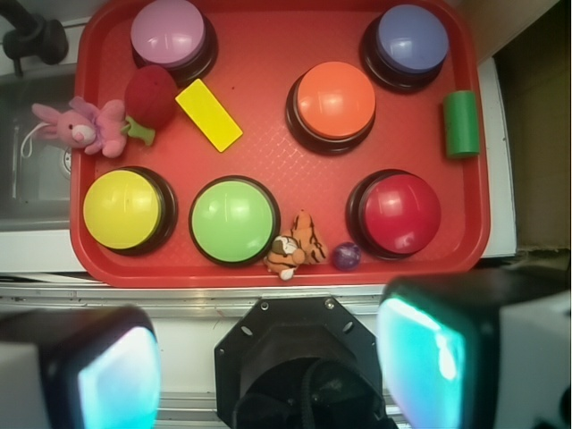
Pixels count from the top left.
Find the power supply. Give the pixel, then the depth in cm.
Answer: I don't see any power supply in this image.
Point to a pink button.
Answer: 171,34
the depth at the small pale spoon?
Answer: I don't see a small pale spoon.
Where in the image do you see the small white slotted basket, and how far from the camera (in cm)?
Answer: I can't tell, because I don't see any small white slotted basket.
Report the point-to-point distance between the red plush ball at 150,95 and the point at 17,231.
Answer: 20.1 cm
